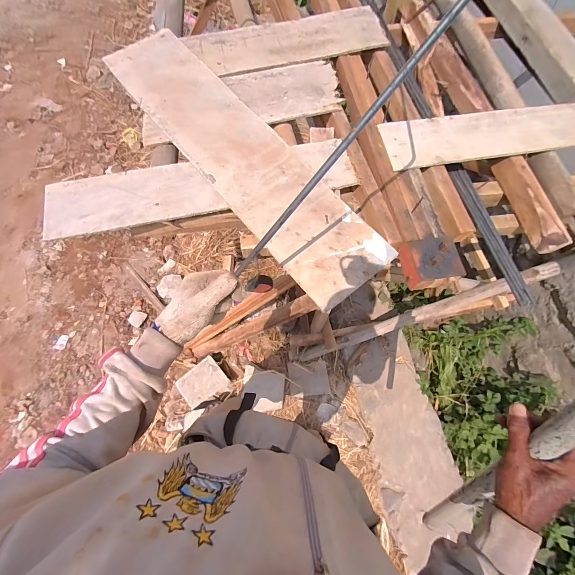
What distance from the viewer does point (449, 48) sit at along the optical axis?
0.891 meters

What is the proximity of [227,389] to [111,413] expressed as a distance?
1.083 meters

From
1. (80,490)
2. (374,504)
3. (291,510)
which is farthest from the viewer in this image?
(374,504)

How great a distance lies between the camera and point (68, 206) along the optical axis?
0.634m

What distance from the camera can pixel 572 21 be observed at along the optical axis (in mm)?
1114

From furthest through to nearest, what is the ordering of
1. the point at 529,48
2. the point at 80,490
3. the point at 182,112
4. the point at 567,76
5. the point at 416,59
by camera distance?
the point at 529,48 → the point at 567,76 → the point at 182,112 → the point at 416,59 → the point at 80,490

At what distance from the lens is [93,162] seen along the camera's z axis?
196.1 cm

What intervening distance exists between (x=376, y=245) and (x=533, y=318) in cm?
146.6

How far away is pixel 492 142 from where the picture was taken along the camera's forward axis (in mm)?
708

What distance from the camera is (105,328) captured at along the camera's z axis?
159.9cm

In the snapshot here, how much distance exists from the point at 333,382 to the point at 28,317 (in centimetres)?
166.2

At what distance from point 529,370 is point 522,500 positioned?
1654 millimetres

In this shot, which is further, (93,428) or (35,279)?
(35,279)

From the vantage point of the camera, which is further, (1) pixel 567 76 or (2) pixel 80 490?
(1) pixel 567 76

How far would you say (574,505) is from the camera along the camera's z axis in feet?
4.532

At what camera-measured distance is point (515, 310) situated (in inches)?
63.81

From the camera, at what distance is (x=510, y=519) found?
0.322 m

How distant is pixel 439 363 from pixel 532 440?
5.285 feet

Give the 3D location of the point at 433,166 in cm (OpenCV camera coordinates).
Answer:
(34.4, -28.5, 69.5)

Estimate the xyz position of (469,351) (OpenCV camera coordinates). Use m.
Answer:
(1.169, 0.412, 1.890)

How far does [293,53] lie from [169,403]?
1.485 metres

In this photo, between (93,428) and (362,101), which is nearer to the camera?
(93,428)

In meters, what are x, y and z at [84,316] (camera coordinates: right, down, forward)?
(-1.102, 0.160, 1.598)
